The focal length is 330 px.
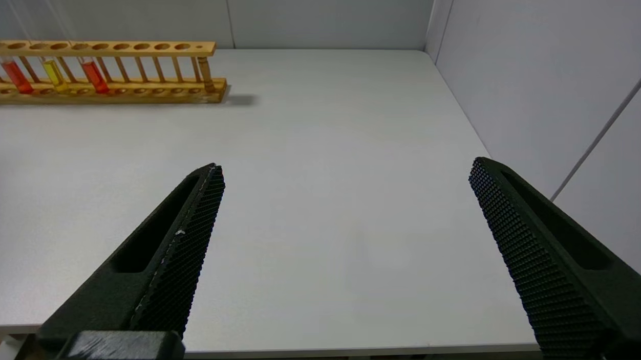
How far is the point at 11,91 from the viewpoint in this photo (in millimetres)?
505

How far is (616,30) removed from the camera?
0.307m

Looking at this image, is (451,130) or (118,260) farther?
(451,130)

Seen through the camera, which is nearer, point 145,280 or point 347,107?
point 145,280

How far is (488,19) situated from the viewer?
0.517 metres

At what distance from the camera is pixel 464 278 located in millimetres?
324

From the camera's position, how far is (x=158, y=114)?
20.76 inches

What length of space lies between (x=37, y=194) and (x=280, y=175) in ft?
0.838

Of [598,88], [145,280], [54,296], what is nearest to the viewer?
[145,280]

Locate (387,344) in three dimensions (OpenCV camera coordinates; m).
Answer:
(0.054, 0.133, 0.266)

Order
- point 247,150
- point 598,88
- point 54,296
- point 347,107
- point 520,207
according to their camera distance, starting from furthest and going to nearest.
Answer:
1. point 347,107
2. point 247,150
3. point 598,88
4. point 54,296
5. point 520,207

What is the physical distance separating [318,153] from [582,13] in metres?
0.330

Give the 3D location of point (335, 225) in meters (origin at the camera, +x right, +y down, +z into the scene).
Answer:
(0.016, 0.049, 0.363)

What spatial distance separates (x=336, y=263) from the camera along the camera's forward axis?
1.046 ft

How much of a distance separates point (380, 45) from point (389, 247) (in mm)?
581

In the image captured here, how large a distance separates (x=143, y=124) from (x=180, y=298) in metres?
0.492

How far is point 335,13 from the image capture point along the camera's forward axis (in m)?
0.724

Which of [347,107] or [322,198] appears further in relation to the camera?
[347,107]

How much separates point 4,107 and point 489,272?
69.8 cm

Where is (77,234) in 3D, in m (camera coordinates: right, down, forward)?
(-0.222, 0.050, 0.302)

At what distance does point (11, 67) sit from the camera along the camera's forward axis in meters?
0.508

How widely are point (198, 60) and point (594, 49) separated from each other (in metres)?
0.524

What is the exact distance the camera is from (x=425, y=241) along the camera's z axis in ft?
1.175
